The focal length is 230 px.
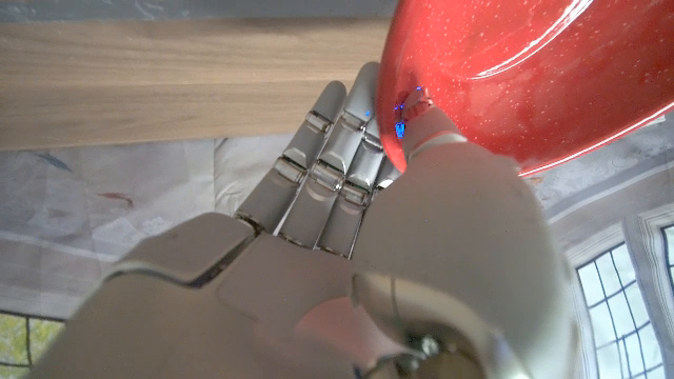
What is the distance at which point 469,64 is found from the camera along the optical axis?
12.7 cm

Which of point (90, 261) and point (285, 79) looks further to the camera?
point (90, 261)

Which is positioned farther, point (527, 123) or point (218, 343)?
point (527, 123)

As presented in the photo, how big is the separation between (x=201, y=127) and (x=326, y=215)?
13.89 inches

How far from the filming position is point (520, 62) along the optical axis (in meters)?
0.130

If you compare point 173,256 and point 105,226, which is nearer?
point 173,256

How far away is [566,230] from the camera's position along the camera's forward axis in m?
0.472

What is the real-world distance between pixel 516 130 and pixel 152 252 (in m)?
0.180

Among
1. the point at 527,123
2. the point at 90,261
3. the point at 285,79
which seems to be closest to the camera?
the point at 527,123

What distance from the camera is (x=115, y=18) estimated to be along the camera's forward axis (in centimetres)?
17.4

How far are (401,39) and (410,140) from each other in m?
0.032

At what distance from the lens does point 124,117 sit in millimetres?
310

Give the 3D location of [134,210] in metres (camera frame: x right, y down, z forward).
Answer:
(-0.340, 0.018, 0.385)

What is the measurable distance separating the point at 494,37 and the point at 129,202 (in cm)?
51.0

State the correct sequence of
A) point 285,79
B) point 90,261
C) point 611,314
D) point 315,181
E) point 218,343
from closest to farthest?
1. point 218,343
2. point 315,181
3. point 285,79
4. point 90,261
5. point 611,314

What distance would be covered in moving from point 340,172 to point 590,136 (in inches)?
5.41

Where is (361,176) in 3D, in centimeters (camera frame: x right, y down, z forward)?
(1.0, -1.0, 11.5)

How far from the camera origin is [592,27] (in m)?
0.114

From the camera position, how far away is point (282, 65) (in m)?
0.245

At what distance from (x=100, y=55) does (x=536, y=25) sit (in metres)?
0.323

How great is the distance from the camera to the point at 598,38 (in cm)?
11.5

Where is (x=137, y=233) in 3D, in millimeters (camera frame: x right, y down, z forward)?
(-332, 53, 381)

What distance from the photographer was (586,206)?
0.485 meters
